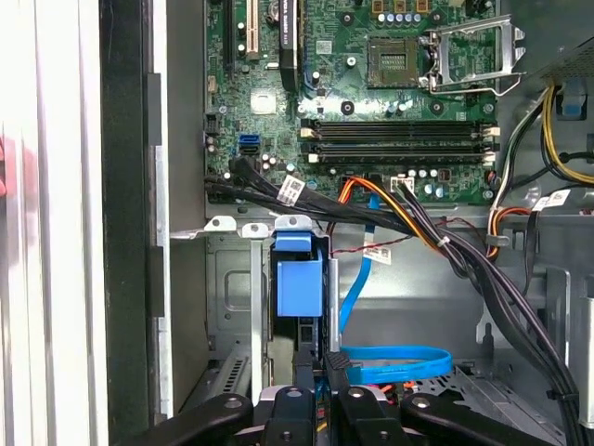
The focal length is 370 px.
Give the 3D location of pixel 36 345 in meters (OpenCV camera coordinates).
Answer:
(-0.242, 0.110, 0.341)

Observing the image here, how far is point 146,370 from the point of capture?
16.0 cm

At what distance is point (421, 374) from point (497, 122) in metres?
0.246

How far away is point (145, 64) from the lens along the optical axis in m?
0.161

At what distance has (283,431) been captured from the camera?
9.0 centimetres

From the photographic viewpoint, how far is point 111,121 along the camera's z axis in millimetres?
157

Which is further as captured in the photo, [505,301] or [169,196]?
[505,301]

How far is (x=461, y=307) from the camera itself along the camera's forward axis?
1.084ft

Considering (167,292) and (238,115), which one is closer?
(167,292)

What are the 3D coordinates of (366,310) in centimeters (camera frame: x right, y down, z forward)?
(6.4, 7.6, 33.3)

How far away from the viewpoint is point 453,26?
29.9cm

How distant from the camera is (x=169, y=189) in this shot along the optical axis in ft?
0.543

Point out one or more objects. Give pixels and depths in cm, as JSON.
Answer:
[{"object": "disk", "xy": [299, 288], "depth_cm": 17.4}]

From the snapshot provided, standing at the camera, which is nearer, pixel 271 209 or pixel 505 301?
pixel 505 301

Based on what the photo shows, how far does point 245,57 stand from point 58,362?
0.326m

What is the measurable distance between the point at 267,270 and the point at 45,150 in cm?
28.1

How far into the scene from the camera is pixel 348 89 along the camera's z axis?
1.019 feet

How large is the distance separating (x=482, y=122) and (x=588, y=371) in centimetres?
20.0
